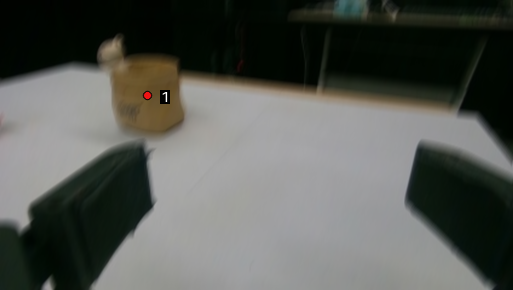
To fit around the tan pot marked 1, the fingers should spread 7.8 centimetres.
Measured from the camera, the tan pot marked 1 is 28.8 centimetres away.
